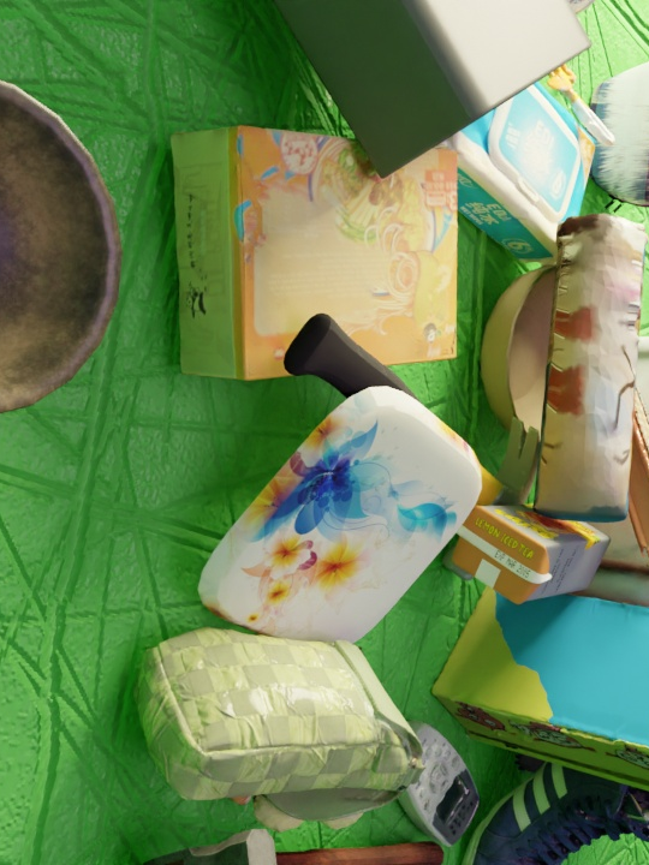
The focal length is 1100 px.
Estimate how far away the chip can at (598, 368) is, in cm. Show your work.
Opposite edges: (600, 214), (579, 520)
True size parallel to the image plane ≈ 23.4 cm
Size in the image = √((600 - 579)² + (520 - 214)²) = 307 px
Depth = focal length · true size / size in the image = 1100 · 23.4 / 307 = 83.8 cm
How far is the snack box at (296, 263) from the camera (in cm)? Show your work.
Opposite edges: (175, 248), (458, 248)
True size parallel to the image plane ≈ 18.2 cm
Size in the image = 458 - 175 = 283 px
Depth = focal length · true size / size in the image = 1100 · 18.2 / 283 = 70.7 cm
